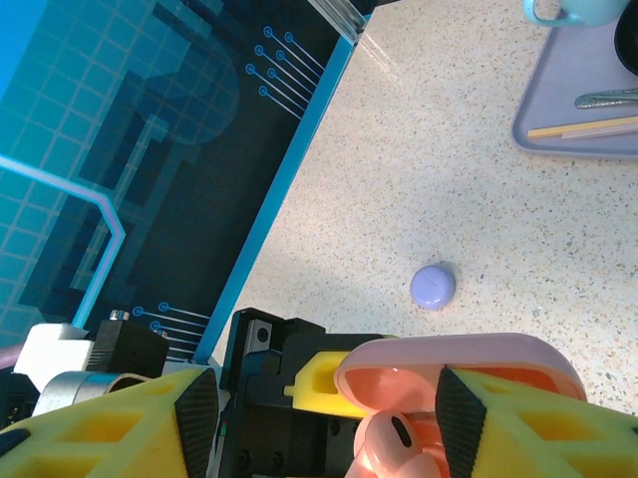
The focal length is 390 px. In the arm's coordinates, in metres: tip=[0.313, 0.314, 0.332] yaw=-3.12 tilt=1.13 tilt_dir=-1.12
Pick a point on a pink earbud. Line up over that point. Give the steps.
Pink earbud: pixel (389, 452)
Going straight down, the gripper lands at: (378, 396)
Error right in the picture ≈ -0.002 m
Error up in the picture ≈ -0.014 m
Picture right, in the arm's axes = (cos(yaw), sin(yaw)) = (cos(-3.12), sin(-3.12)) = (-1.000, -0.022)
Picture up, in the arm's axes = (-sin(yaw), cos(yaw)) = (0.022, -1.000)
Move = error right × picture right + error up × picture up = -0.002 × (-1.000, -0.022) + (-0.014) × (0.022, -1.000) = (0.002, 0.014) m
New position = tip + move = (0.313, 0.314) + (0.002, 0.014) = (0.315, 0.328) m
Length of the move = √(0.002² + 0.014²) = 0.014 m
Lined up before moving (within 0.02 m)? 0.014 < 0.02, so yes
